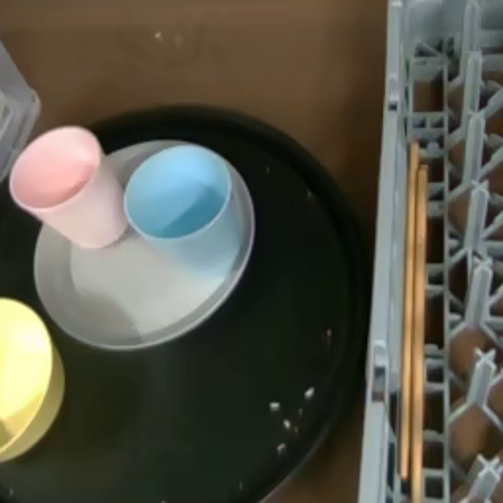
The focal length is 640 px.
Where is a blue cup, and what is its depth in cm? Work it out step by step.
Pixel: (179, 189)
Endpoints: (132, 175), (240, 229)
Apparent size = √((240 − 132)² + (229 − 175)²) = 121 px
Real size ≈ 8.8 cm
Depth = focal length × real size / apparent size = 640 × 8.8 / 121 = 46.5 cm
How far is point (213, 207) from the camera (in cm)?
48.1
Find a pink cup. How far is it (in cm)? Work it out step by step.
Pixel: (65, 189)
Endpoints: (39, 138), (94, 247)
Apparent size = √((94 − 39)² + (247 − 138)²) = 122 px
Real size ≈ 9.8 cm
Depth = focal length × real size / apparent size = 640 × 9.8 / 122 = 51.4 cm
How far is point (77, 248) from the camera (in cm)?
54.7
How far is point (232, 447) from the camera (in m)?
0.424
